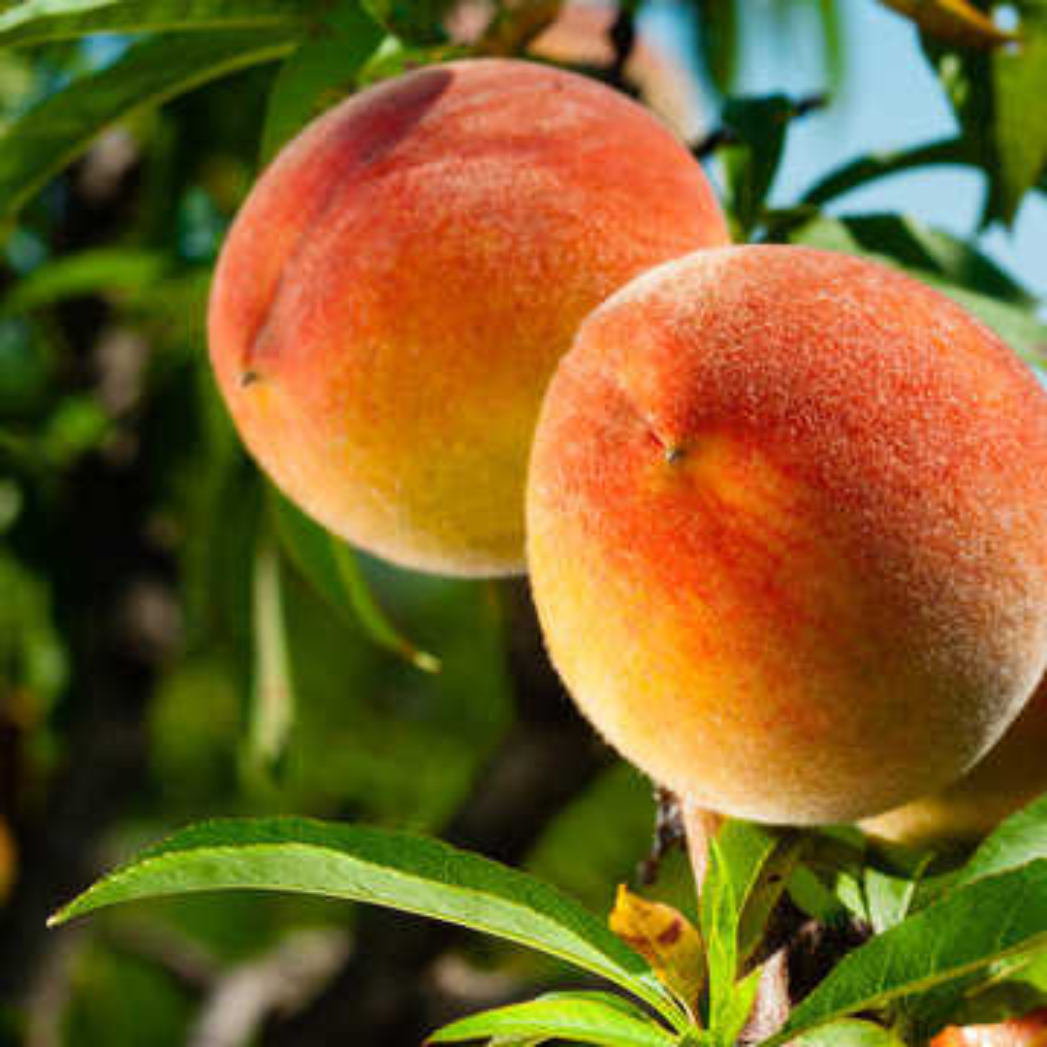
1. How far away does the point at 981,443 sit from the point where this was shot, in mm?
307 mm
2. Based on this photo, what's the distance between the green leaf at 382,882 and the point at 772,699, in mm?
56 mm
3. I'd like the distance from the camera to the green leaf at 382,882. Report lengths in mm.
292 mm
4. I need to know if the peach at 801,533 is closer than 500 mm to the camera. Reply YES or NO.
YES
5. Is the point at 772,699 less than 100 mm away from where the picture was taken? Reply YES or NO.
NO
